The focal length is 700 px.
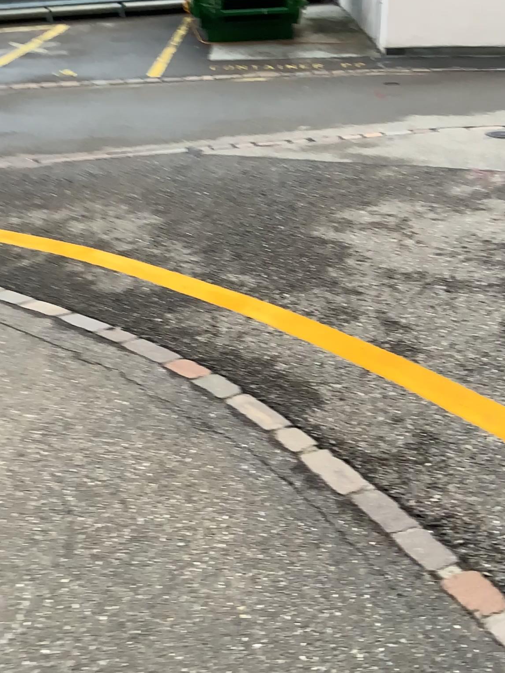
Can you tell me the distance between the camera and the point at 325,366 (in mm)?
2598

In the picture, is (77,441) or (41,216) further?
(41,216)

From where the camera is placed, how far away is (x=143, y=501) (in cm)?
191

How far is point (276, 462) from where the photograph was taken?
6.74ft

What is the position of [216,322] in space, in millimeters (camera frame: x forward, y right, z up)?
(2928, -150, 57)

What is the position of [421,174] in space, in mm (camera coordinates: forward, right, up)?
(4864, 1183, 1134)

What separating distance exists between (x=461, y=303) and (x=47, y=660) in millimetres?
2197

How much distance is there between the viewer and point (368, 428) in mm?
2229

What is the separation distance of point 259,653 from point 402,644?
297mm

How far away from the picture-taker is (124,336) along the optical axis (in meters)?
2.81

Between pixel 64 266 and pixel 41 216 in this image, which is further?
pixel 41 216

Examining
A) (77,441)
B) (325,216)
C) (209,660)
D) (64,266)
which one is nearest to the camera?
(209,660)

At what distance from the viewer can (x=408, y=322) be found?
9.47 ft

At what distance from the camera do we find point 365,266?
344 centimetres

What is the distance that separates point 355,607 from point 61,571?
27.5 inches

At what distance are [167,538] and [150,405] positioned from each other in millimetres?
625

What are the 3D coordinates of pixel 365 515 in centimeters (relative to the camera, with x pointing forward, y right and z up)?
(185, 29, -46)

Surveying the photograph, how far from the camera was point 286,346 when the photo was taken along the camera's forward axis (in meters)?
2.74

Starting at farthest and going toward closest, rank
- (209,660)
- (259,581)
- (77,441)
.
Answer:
1. (77,441)
2. (259,581)
3. (209,660)

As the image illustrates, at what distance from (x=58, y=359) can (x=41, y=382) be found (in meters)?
0.17

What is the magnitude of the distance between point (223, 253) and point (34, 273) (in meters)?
0.96

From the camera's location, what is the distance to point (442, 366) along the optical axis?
2.58m
